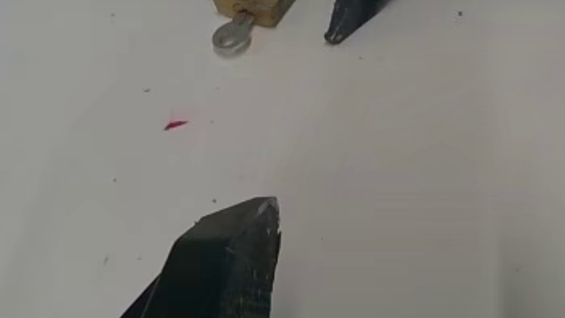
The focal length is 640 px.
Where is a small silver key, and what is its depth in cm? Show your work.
Position in the image: (233, 36)
Opposite edges: (217, 50), (254, 22)
Apparent size = √((254 − 217)² + (50 − 22)²) = 46 px
True size ≈ 1.6 cm
Depth = focal length × true size / apparent size = 640 × 1.6 / 46 = 22.3 cm
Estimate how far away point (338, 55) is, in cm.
20.5
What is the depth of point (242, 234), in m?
0.082
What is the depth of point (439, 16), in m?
0.209
